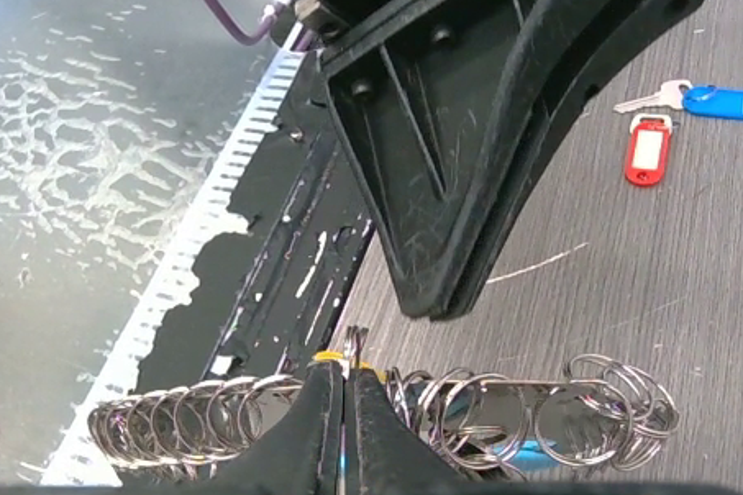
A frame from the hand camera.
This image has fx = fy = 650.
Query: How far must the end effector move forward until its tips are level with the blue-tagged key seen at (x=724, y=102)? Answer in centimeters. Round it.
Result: About 28cm
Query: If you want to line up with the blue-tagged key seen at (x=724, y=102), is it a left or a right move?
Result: Right
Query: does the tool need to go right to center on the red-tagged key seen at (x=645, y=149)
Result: Yes
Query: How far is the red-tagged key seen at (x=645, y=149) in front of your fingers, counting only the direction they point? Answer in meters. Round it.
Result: About 0.25m
